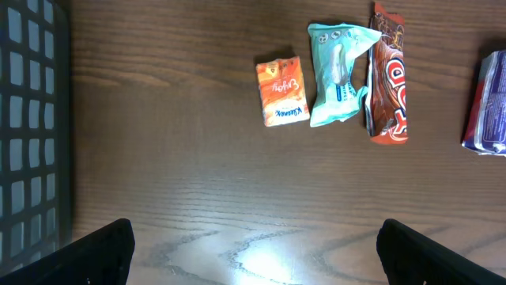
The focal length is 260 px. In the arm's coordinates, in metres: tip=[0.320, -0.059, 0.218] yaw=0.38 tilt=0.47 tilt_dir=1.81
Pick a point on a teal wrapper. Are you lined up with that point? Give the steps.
Teal wrapper: pixel (341, 40)
Where the gripper would land: (241, 171)
Error right in the image ≈ 0.108 m
Error up in the image ≈ 0.150 m
Image right, in the arm's axes = (cos(yaw), sin(yaw)) = (cos(0.38), sin(0.38)) = (0.929, 0.371)
Image up, in the arm's axes = (-sin(yaw), cos(yaw)) = (-0.371, 0.929)
Move = error right × image right + error up × image up = 0.108 × (0.929, 0.371) + 0.150 × (-0.371, 0.929) = (0.045, 0.179) m
New position = tip + move = (0.320, -0.059) + (0.045, 0.179) = (0.365, 0.120) m
Distance to move = √(0.045² + 0.179²) = 0.185 m
Lined up (within 0.02 m)? 0.185 ≥ 0.02, so no
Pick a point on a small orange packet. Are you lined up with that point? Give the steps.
Small orange packet: pixel (285, 108)
Where the gripper would land: (241, 171)
Error right in the image ≈ 0.048 m
Error up in the image ≈ 0.075 m
Image right, in the arm's axes = (cos(yaw), sin(yaw)) = (cos(0.38), sin(0.38)) = (0.929, 0.371)
Image up, in the arm's axes = (-sin(yaw), cos(yaw)) = (-0.371, 0.929)
Move = error right × image right + error up × image up = 0.048 × (0.929, 0.371) + 0.075 × (-0.371, 0.929) = (0.017, 0.087) m
New position = tip + move = (0.320, -0.059) + (0.017, 0.087) = (0.337, 0.028) m
Distance to move = √(0.017² + 0.087²) = 0.089 m
Lined up (within 0.02 m)? 0.089 ≥ 0.02, so no
